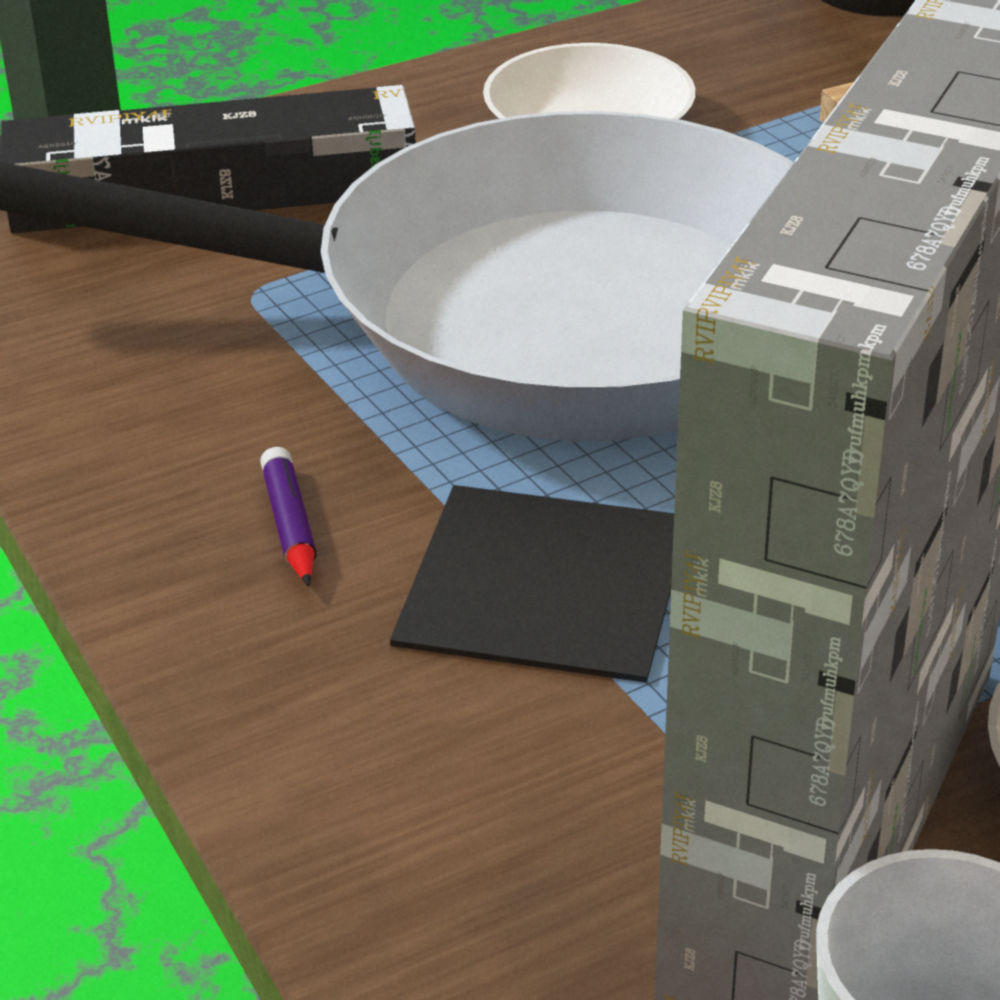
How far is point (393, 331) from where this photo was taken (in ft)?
3.283

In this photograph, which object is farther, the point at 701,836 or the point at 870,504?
the point at 701,836

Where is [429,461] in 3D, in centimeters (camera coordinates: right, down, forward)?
(-3.0, -1.6, 92.8)

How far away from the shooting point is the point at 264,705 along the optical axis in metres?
0.810

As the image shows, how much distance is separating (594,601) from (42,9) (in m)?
1.751

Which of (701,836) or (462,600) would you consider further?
(462,600)

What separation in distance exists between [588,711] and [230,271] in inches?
13.84

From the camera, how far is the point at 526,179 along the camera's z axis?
3.542 feet

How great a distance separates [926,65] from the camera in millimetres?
625

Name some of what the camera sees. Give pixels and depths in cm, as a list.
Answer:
- marker (289, 511): 88.2 cm
- box (220, 147): 107.3 cm

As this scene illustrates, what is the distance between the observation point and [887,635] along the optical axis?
0.596 m

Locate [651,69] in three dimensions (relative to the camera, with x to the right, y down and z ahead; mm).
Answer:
(82, -232, 1175)

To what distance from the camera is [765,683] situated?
0.585 m

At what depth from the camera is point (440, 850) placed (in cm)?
75.1

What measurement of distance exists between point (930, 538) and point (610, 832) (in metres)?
0.192

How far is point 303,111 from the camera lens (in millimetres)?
1099

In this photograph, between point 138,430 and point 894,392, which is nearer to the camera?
point 894,392

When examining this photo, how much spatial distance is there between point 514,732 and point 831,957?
22.6 centimetres
